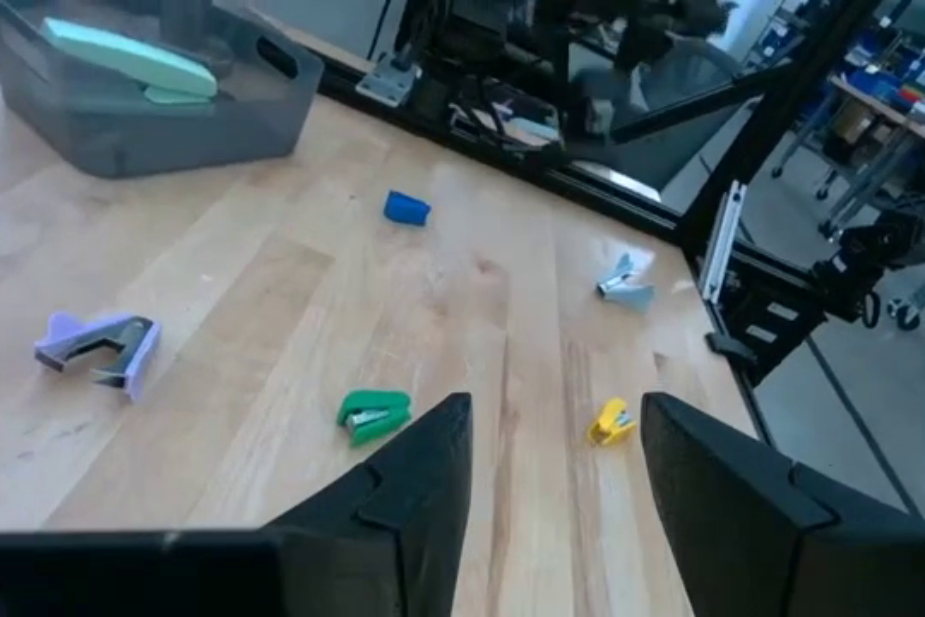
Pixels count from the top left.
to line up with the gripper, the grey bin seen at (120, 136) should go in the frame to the right.
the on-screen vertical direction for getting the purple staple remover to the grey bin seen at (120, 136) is up
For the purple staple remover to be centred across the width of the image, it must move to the right.
